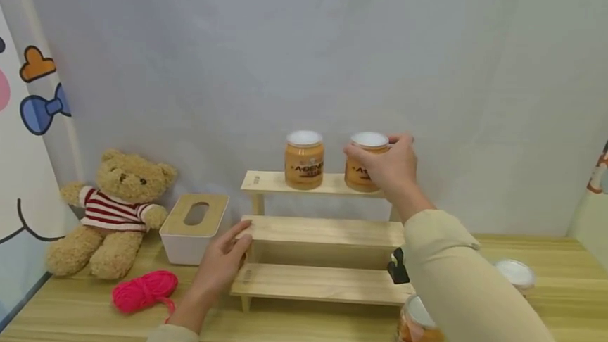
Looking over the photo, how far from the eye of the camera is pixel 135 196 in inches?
26.69

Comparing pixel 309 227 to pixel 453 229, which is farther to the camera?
pixel 309 227

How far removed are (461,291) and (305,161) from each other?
1.018 feet

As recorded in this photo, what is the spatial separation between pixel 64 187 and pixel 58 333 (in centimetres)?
30.6

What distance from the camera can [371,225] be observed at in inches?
24.19

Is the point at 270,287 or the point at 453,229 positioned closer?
the point at 453,229

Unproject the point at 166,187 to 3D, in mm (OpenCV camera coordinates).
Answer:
(-280, 37, 717)

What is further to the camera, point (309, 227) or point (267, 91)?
point (267, 91)

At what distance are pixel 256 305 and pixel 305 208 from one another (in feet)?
0.856

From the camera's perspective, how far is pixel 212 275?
19.01 inches

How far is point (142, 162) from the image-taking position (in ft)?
2.280

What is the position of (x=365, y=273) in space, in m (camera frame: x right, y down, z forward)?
(0.103, 0.191, 0.597)

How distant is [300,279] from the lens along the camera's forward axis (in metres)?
0.570

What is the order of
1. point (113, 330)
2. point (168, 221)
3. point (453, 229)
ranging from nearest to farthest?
point (453, 229) → point (113, 330) → point (168, 221)

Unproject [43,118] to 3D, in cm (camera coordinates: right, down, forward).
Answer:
(-47.5, -10.6, 63.7)

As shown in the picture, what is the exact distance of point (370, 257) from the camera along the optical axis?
658 mm

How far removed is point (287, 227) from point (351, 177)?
5.50 inches

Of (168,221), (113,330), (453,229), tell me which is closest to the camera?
(453,229)

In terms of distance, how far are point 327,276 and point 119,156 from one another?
1.530 ft

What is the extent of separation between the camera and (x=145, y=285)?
22.05 inches

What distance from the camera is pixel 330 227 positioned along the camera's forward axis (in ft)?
1.970

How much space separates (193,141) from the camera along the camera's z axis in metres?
0.740

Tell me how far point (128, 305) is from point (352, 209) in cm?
46.1
